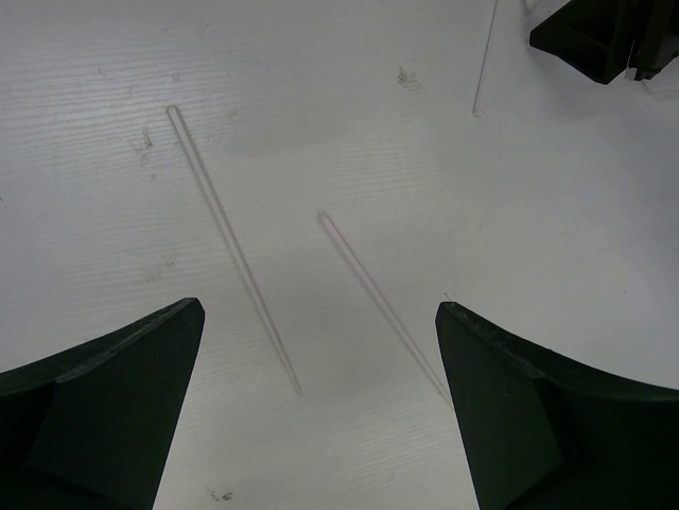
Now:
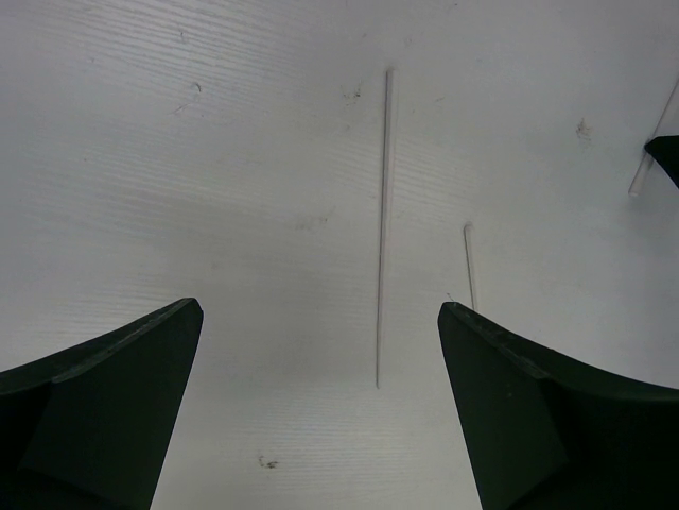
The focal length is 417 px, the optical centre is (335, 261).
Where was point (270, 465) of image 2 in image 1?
[225, 498]
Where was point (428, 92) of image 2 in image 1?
[219, 113]
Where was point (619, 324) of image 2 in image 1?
[549, 247]
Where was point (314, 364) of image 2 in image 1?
[224, 394]
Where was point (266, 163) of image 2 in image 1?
[92, 236]
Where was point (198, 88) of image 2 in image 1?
[0, 198]
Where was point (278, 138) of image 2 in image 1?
[93, 211]
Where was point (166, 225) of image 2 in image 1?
[26, 322]
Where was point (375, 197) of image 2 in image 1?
[211, 225]
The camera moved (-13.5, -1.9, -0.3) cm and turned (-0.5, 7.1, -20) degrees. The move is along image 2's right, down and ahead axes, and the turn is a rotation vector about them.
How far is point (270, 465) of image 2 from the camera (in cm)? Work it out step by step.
In image 1: (225, 498)
Lens distortion: small
With the camera's turn undone = (225, 498) rotated by (0.5, -7.1, 20) degrees = (90, 442)
Parallax in x = 90 − 270 = -180 px
Pixels from centre = 90 − 335 = -245 px
Depth = (focal length × move right − pixels from centre × move ahead) ÷ parallax = (417 × (-13.5) − (-245) × (-0.3)) ÷ (-180) = (-5629.5 − 73.5) ÷ (-180) = -5703 ÷ (-180) = 31.7 cm
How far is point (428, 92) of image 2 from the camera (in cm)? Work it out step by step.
In image 1: (219, 113)
Lens distortion: small
With the camera's turn undone = (219, 113) rotated by (0.5, -7.1, 20) degrees = (223, 63)
Parallax in x = 223 − 428 = -205 px
Pixels from centre = 223 − 335 = -112 px
Depth = (focal length × move right − pixels from centre × move ahead) ÷ parallax = (417 × (-13.5) − (-112) × (-0.3)) ÷ (-205) = (-5629.5 − 33.6) ÷ (-205) = -5663.1 ÷ (-205) = 27.6 cm
